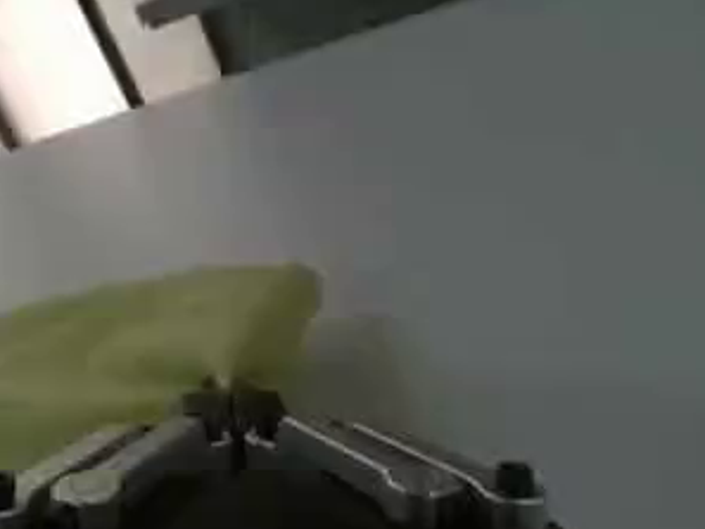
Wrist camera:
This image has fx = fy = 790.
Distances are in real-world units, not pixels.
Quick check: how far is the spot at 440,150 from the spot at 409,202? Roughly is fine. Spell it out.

Forty millimetres.

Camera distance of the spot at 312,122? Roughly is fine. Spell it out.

Four hundred forty-one millimetres.

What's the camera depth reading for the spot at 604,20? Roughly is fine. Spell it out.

Four hundred twenty-eight millimetres.

